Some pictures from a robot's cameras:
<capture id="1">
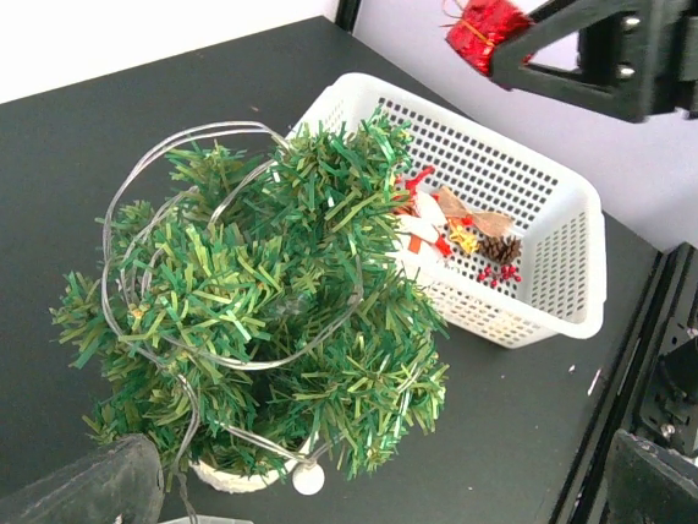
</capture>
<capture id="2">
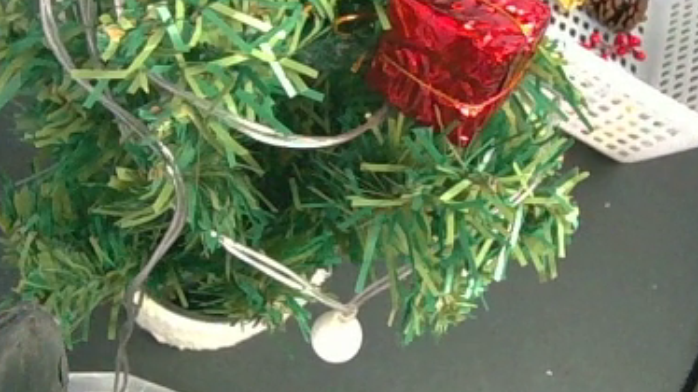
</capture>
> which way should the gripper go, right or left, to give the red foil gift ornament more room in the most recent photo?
Left
